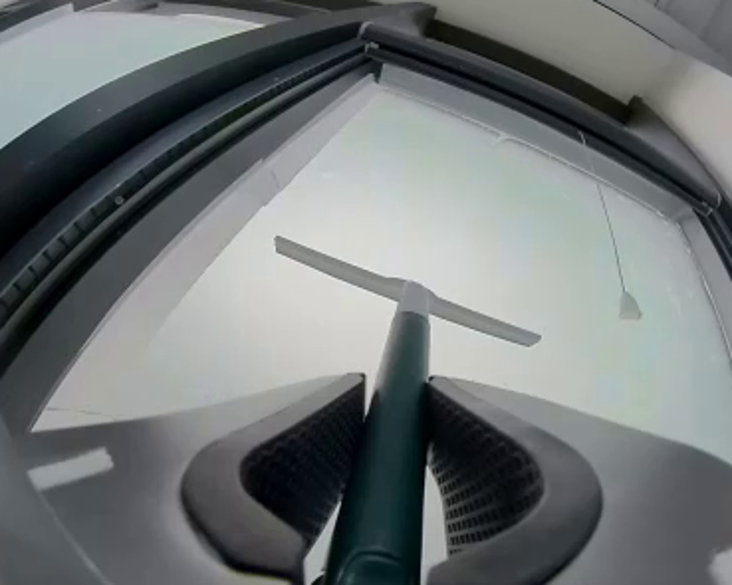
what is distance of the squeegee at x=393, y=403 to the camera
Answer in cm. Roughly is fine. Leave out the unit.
11
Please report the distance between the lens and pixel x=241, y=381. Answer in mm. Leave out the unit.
206
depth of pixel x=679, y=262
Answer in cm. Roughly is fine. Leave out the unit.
36
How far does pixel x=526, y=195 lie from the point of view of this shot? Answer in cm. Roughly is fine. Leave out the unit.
38
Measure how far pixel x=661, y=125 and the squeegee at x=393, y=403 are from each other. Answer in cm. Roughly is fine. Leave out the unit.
111
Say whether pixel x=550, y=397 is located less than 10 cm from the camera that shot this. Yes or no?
no
